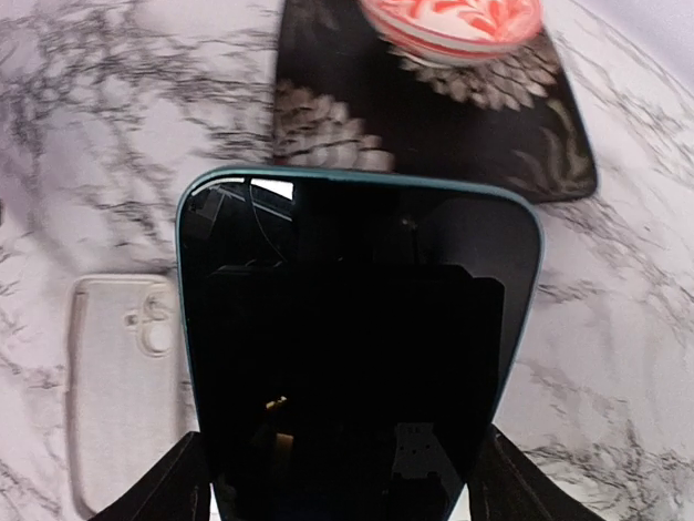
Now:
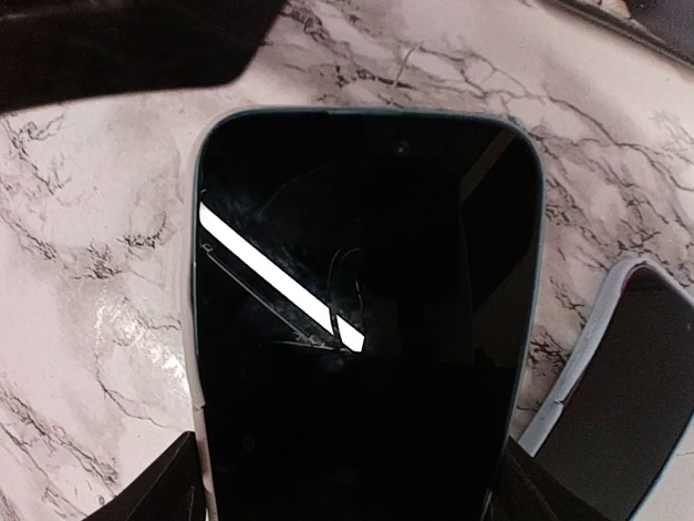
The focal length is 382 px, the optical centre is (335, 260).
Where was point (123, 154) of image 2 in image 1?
[54, 314]
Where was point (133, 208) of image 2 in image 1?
[61, 348]
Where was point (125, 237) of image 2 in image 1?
[58, 365]
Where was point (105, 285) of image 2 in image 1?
[49, 392]
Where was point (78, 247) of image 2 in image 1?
[32, 368]
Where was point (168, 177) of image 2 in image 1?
[78, 331]
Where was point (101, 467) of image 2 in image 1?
[51, 504]
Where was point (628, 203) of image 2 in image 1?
hidden
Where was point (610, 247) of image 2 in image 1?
hidden
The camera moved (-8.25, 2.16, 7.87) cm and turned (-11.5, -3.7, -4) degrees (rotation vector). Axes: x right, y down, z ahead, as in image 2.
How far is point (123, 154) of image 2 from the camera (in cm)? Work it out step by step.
Match in image 1: (54, 314)
Lens distortion: too large to triangulate
Depth by eye ≈ 12.6 cm
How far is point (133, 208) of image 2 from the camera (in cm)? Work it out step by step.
Match in image 1: (61, 348)
Lens distortion: too large to triangulate
Depth by eye ≈ 12.5 cm
